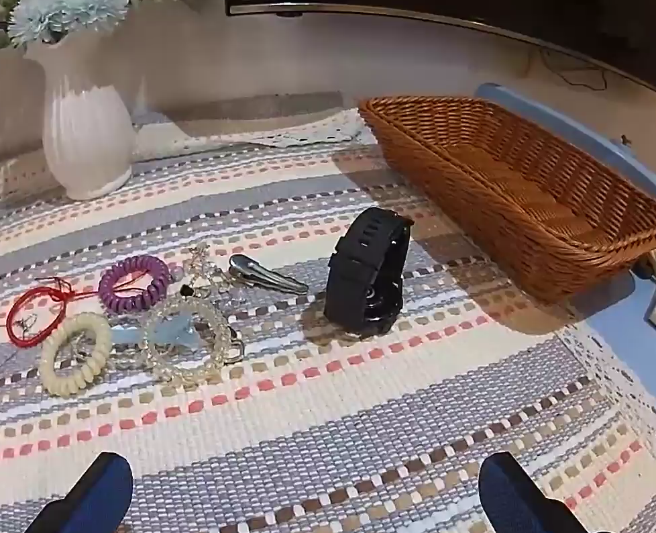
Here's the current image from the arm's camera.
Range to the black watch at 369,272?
20.7 cm
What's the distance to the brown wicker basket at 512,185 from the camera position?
36.6 cm
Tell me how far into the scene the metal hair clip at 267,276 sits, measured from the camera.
26.6 cm
